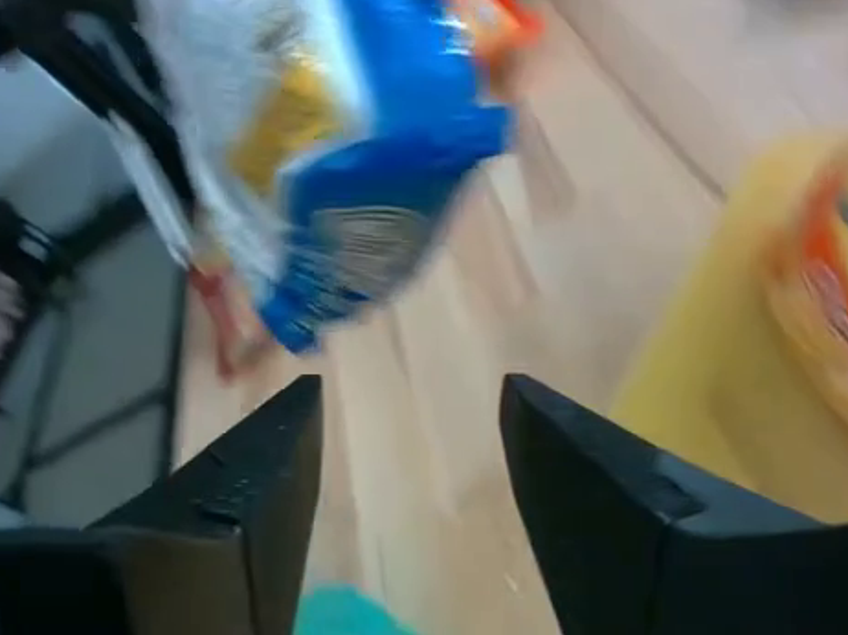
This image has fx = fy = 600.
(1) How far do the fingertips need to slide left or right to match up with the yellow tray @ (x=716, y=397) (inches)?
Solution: Right by 5.4 in.
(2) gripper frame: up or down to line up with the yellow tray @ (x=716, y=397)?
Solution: Down.
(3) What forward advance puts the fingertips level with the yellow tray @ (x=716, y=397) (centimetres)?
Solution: 12.6 cm.
